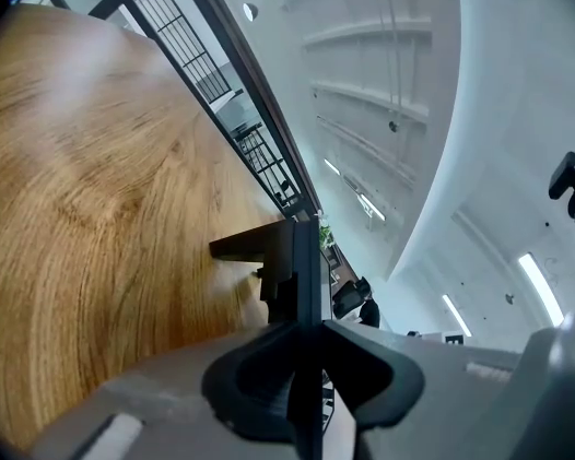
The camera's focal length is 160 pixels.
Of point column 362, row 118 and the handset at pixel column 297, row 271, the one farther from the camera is point column 362, row 118.
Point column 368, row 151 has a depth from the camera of 3.58 m.
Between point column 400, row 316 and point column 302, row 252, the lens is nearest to point column 302, row 252.
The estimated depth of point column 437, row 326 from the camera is 3.07 m.
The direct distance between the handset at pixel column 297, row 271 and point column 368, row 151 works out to 4.46 m.
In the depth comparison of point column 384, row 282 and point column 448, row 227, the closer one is point column 448, row 227.
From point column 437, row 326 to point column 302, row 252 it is 5.67 m.
